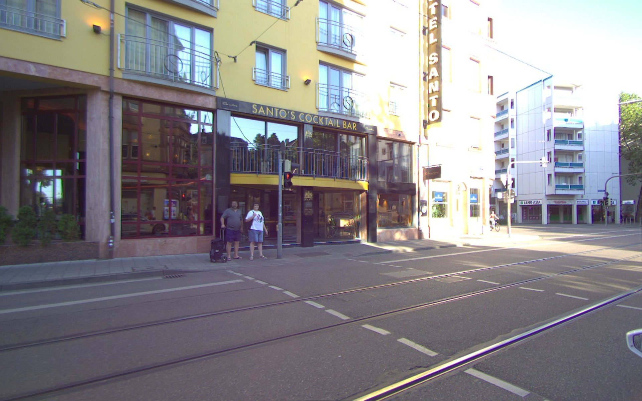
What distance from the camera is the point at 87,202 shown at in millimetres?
9799

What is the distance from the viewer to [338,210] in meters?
15.8

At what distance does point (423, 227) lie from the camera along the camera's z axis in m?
17.7

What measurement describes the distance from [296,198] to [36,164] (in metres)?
9.37

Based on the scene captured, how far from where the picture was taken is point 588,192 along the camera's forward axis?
4458cm

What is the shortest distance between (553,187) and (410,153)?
114 feet

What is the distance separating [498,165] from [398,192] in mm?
40357

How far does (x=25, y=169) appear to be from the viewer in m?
11.7

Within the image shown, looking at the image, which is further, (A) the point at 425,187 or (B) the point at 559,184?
(B) the point at 559,184

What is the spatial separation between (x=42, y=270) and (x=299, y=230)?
8018 mm

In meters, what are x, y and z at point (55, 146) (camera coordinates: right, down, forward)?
(-9.84, -1.98, 12.09)

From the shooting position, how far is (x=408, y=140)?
57.1 feet

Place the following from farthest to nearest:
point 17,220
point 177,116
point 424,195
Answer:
point 424,195 → point 177,116 → point 17,220

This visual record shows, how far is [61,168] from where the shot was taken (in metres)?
12.3

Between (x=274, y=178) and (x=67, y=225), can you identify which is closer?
(x=67, y=225)

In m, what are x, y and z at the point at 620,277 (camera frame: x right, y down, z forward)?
(6.54, 1.58, 7.26)

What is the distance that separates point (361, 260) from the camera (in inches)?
402

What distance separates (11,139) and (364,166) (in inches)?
503

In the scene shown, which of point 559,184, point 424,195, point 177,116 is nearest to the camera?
point 177,116

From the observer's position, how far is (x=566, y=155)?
44241 millimetres

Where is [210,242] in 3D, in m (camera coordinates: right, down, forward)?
(-3.43, 1.16, 10.01)

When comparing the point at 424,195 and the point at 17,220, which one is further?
the point at 424,195

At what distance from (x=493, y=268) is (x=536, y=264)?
154 centimetres
